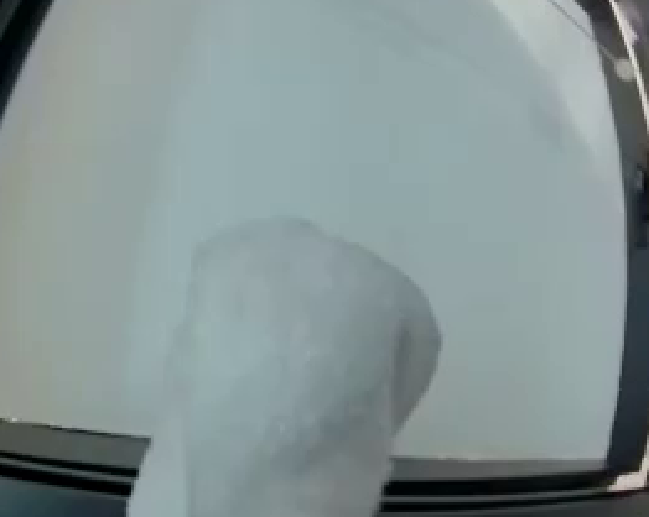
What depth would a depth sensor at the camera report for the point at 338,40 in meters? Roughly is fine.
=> 0.29
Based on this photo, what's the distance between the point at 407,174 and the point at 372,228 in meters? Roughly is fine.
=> 0.05
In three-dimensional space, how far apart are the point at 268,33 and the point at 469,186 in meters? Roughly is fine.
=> 0.19
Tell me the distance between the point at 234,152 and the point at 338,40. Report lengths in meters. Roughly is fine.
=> 0.14
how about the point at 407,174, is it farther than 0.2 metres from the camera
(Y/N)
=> Y
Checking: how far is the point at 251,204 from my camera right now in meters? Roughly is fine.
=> 0.23
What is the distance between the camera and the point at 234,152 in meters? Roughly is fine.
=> 0.23
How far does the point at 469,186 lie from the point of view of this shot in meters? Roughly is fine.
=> 0.31
